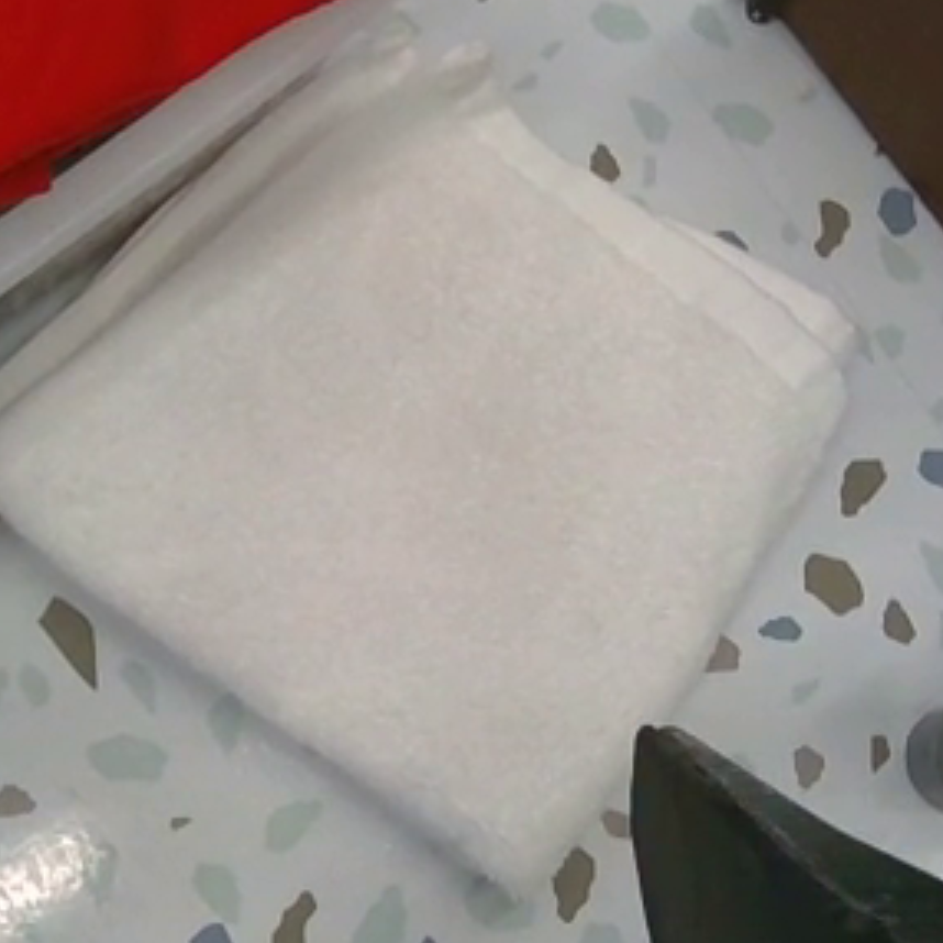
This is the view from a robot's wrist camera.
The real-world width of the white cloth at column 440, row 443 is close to 18.2 centimeters.
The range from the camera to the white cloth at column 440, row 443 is 33.2 centimeters.
